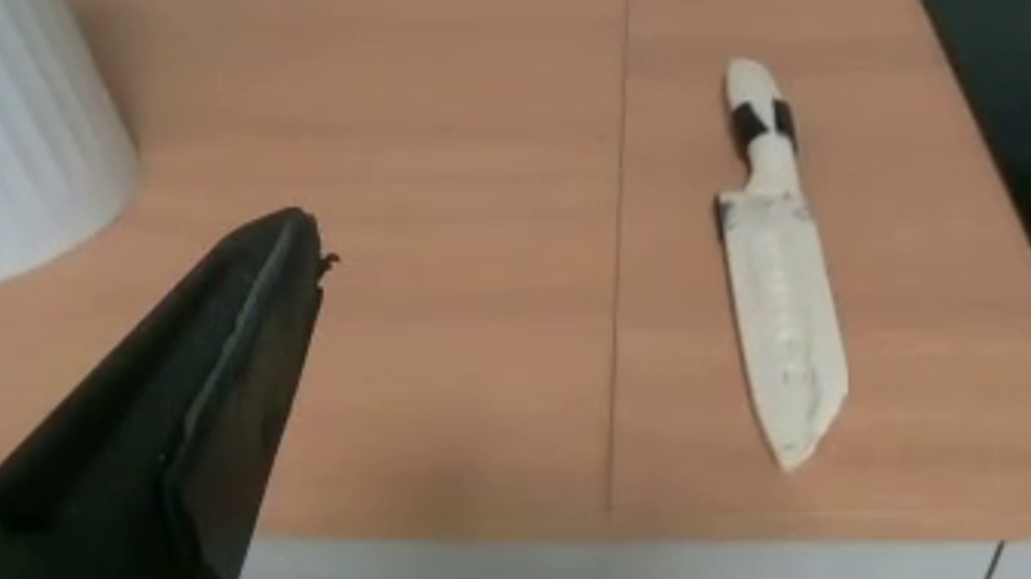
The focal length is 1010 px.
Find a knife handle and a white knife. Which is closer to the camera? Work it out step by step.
Knife handle: at (761, 111), depth ≈ 51.8 cm
White knife: at (782, 291), depth ≈ 43.1 cm
Compare the depths: 43.1 < 51.8
Closer to the camera: white knife
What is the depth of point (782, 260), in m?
0.444
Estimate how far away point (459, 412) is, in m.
0.405
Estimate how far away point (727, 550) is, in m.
0.374
